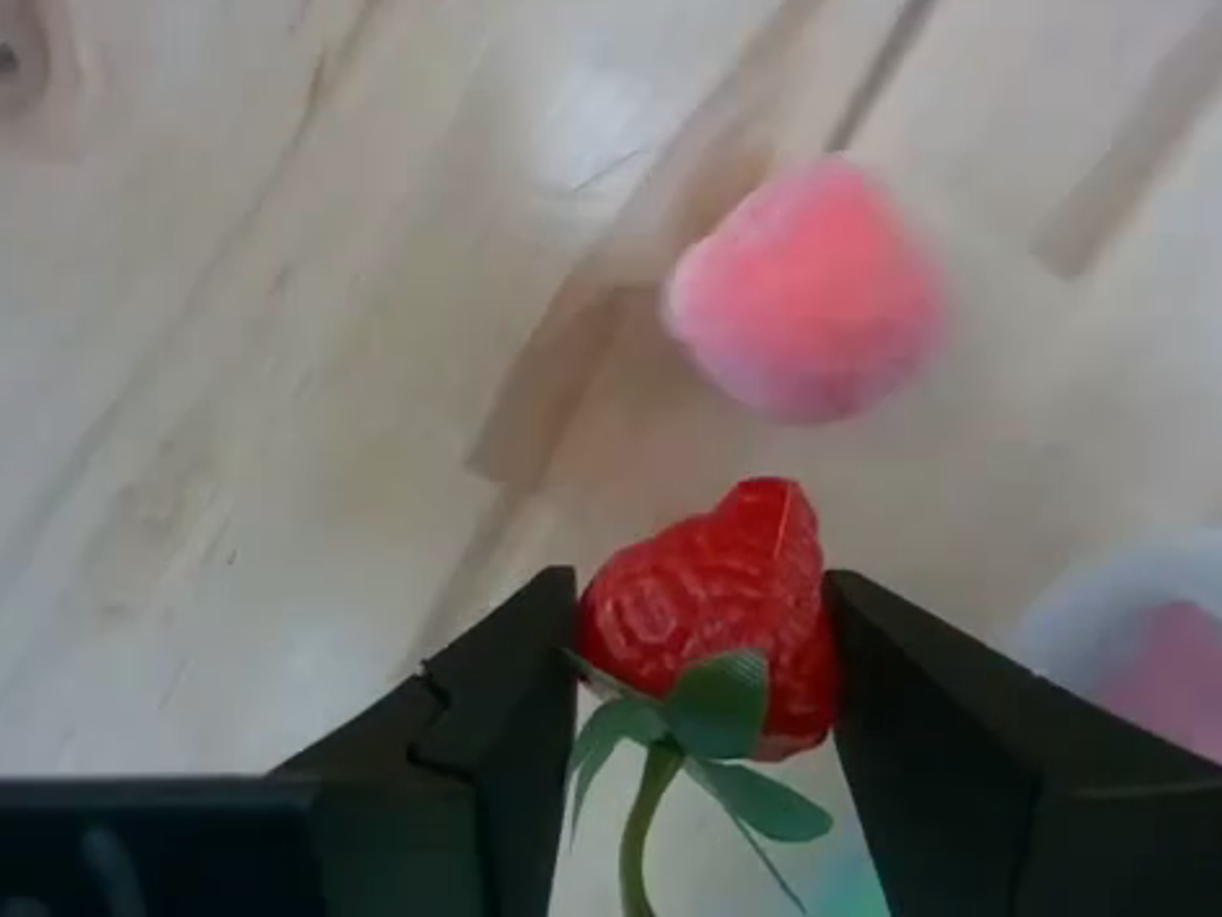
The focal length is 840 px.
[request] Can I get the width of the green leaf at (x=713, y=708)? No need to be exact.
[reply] about 1 cm
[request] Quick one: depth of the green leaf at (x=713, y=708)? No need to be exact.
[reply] about 9 cm
